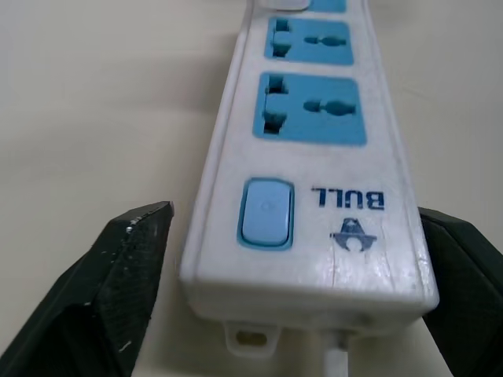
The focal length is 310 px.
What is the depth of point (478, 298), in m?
0.06
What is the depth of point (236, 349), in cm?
8.5
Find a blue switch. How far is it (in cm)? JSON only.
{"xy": [266, 221], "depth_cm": 7.4}
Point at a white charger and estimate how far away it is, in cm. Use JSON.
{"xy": [306, 239], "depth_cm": 7.2}
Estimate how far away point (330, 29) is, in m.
0.12
